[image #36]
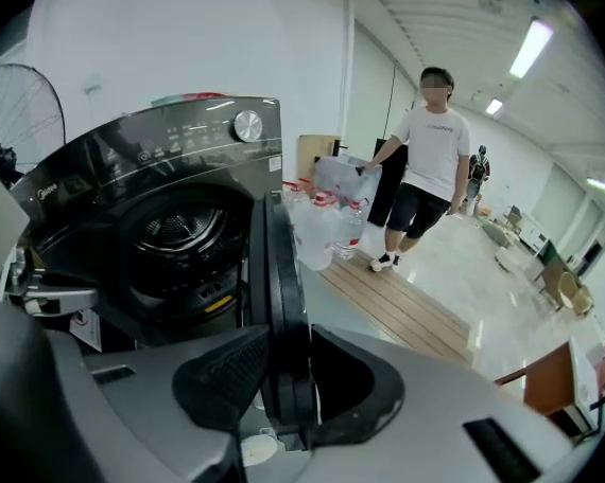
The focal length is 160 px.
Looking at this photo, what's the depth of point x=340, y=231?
~43.5 inches.

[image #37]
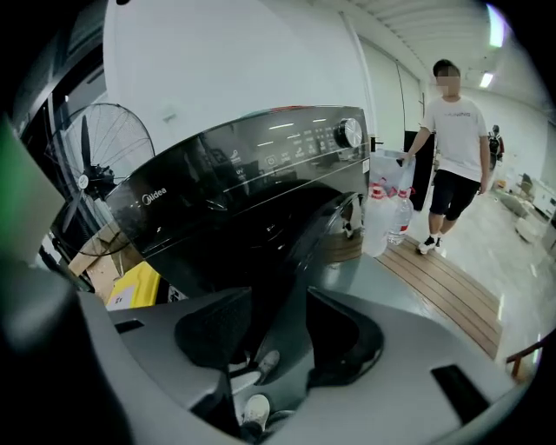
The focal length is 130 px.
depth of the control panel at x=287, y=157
~7.9 inches.

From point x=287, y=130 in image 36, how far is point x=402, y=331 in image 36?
~63.1 inches.

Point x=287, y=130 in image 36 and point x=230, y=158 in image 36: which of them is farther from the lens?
Point x=287, y=130 in image 36.

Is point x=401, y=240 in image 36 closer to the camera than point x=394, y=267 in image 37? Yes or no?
No.

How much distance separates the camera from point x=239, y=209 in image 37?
~8.1 inches.

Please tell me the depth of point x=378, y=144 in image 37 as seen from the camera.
~47.3 inches.

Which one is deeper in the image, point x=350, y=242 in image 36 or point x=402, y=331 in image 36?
Point x=350, y=242 in image 36.

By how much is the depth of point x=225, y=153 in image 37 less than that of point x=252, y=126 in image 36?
4.3 inches.

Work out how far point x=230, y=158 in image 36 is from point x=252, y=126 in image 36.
~3.1 inches.

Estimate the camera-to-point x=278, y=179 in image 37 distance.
~8.3 inches.

